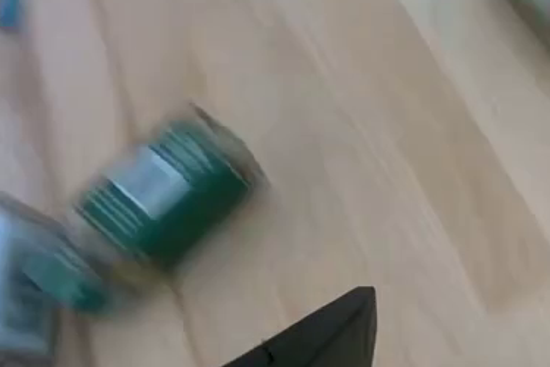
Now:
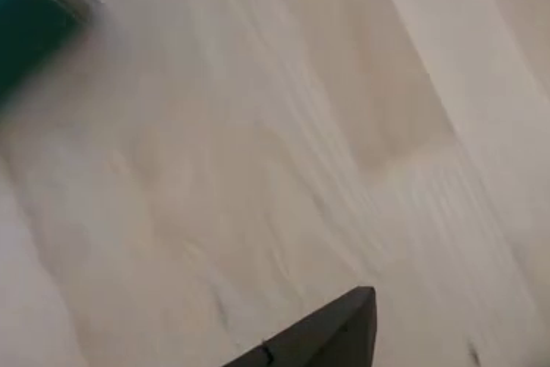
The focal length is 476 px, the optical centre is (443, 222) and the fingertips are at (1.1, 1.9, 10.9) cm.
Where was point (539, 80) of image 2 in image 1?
out of view
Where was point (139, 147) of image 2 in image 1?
[292, 291]
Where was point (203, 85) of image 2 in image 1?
[347, 237]
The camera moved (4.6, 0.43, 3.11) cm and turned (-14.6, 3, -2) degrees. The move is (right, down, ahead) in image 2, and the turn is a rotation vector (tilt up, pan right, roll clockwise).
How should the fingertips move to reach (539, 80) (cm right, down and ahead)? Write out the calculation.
In image 1: out of view, so can't triangulate
Depth by eye ≈ 22.5 cm
Right of the camera = (x - centre x) × depth / focal length = (539 - 443) × 22.5 / 476 = 4.5 cm
Down from the camera = (y - centre y) × depth / focal length = (80 - 222) × 22.5 / 476 = -6.7 cm
Offset = (right, down, depth) - fingertips = (4.5, -6.7, 22.5) - (1.1, 1.9, 10.9) = (3.4, -8.6, 11.6) cm
If I closed now, would that point be between the fingertips? no
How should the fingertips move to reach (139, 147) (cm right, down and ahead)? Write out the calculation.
In image 1: (292, 291)
Lens distortion: small
With the camera's turn undone = (292, 291) rotated by (14.6, -3, 2) degrees = (264, 163)
Parallax in x = 264 - 139 = 125 px
Pixels from centre = 264 - 443 = -179 px
Depth = (focal length × move right - pixels from centre × move ahead) / parallax = (476 × 4.6 - (-179) × 3.11) / 125 = (2189.6 - (-556.69)) / 125 = 2746.29 / 125 = 22.0 cm
Right of the camera ≈ -14.3 cm
Down from the camera ≈ -3.5 cm
Offset = (right, down, depth) - fingertips = (-14.3, -3.5, 22.0) - (1.1, 1.9, 10.9) = (-15.4, -5.4, 11.1) cm
If I closed now, would that point be between the fingertips? no
